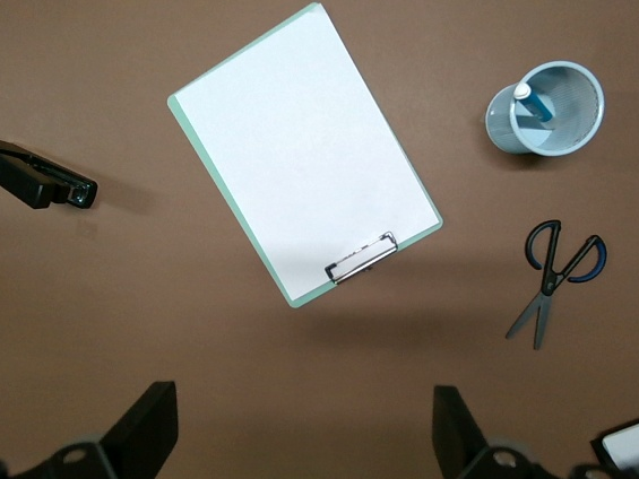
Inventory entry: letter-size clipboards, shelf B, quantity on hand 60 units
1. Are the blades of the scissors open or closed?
Open
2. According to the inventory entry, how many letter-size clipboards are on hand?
60 units
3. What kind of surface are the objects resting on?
A plain brown surface
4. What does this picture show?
A top-down view of a brown surface holding a clipboard with blank white paper, a pair of scissors, a mesh cup with a marker in it and a black stapler, with dark gripper parts at the bottom edge.
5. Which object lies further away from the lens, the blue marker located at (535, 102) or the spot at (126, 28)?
the spot at (126, 28)
